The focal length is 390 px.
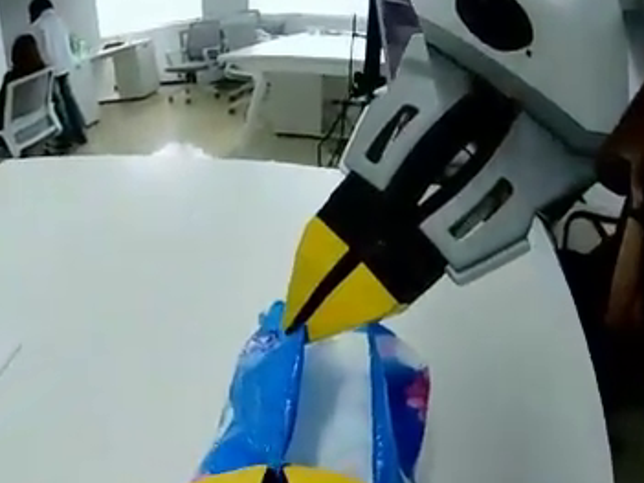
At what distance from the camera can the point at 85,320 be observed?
12.90 inches

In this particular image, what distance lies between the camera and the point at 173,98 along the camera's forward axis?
4.122 metres

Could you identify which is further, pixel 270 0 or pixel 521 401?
pixel 270 0

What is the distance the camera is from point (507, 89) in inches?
4.23

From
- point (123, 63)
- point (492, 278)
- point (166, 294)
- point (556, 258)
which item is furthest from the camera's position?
point (123, 63)

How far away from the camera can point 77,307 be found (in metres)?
0.342

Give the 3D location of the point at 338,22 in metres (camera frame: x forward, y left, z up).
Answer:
(4.044, -0.258, 2.571)

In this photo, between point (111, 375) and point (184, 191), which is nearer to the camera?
point (111, 375)

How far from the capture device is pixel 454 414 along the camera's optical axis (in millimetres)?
270

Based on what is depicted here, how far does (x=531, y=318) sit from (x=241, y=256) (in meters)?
0.321

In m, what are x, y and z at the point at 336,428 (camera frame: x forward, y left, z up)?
(0.124, -0.006, -0.065)

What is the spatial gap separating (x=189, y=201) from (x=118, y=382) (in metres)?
0.304

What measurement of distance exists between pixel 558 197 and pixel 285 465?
121 mm

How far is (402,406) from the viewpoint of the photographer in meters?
0.140

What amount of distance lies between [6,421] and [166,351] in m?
0.166

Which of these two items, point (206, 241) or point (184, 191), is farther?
point (184, 191)

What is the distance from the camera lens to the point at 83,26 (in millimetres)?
4068

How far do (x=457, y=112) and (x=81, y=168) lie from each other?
2.403 feet

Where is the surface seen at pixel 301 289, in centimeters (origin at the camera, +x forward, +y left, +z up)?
(14.9, 0.8, -1.8)

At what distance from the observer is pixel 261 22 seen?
4102mm

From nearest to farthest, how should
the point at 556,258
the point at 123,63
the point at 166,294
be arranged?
the point at 166,294 → the point at 556,258 → the point at 123,63

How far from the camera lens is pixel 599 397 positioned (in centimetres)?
27.8

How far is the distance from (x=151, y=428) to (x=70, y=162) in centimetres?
66.0
